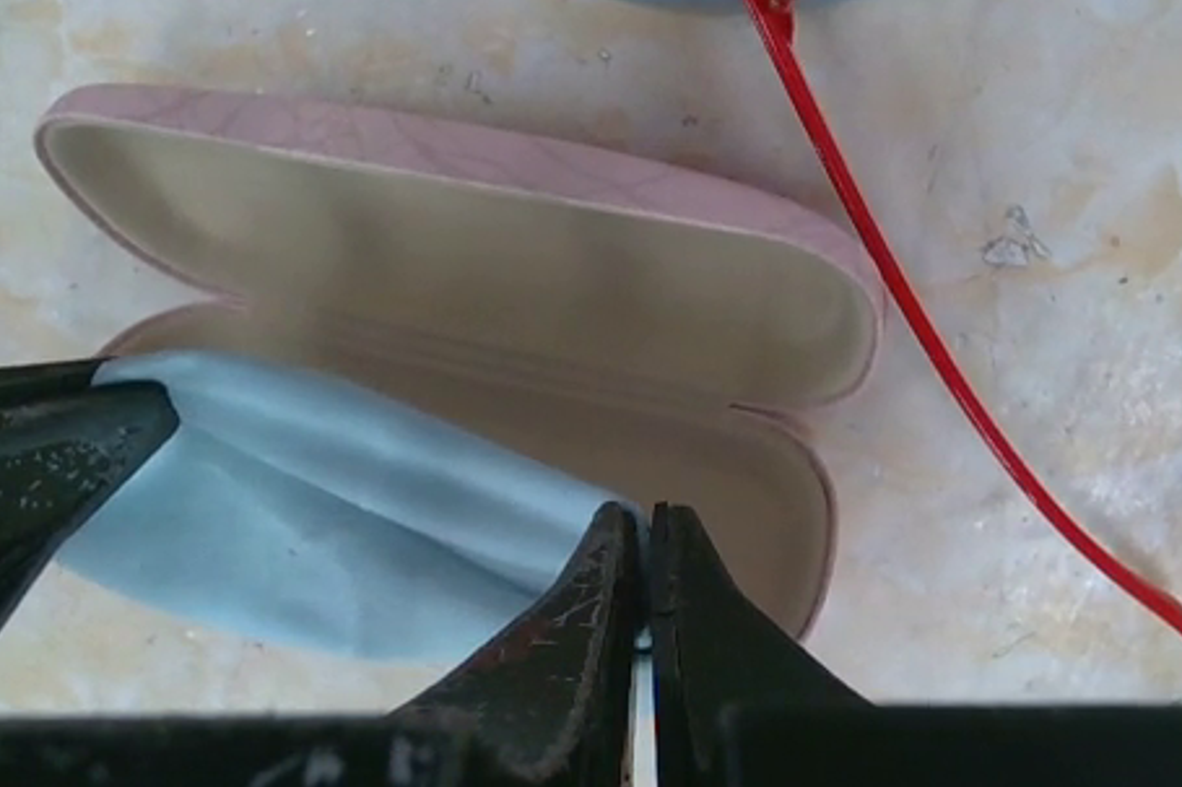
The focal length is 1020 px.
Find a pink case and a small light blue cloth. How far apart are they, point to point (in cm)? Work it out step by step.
Pink case: pixel (624, 318), depth ≈ 20.7 cm
Small light blue cloth: pixel (307, 512), depth ≈ 17.2 cm
Gap in the image plane ≈ 6.3 cm
Depth gap = 20.7 - 17.2 = 3.5 cm
Straight-line distance = sqrt(gap in the image plane^2 + depth gap^2) = sqrt(6.3^2 + 3.5^2) = 7.2 cm
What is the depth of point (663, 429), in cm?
20.7
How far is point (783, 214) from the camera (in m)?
0.158
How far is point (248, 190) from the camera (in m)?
0.208
